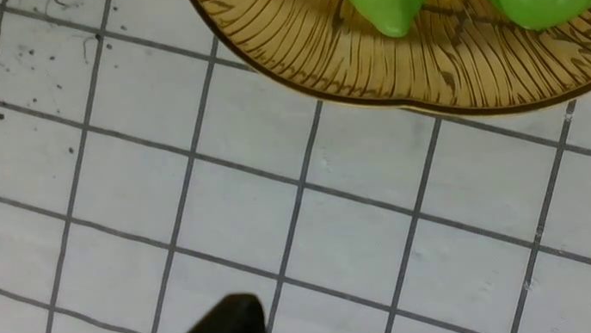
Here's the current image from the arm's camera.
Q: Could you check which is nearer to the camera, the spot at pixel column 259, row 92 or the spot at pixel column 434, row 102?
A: spot at pixel column 434, row 102
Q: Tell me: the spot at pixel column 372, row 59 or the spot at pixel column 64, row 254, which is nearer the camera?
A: spot at pixel column 372, row 59
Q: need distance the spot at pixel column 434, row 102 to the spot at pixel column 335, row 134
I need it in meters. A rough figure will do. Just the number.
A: 0.06
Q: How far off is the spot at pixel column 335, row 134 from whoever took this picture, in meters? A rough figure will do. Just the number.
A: 0.31
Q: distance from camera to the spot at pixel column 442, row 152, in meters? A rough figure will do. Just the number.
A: 0.30
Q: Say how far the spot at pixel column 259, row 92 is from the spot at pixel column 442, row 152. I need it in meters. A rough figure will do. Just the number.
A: 0.08
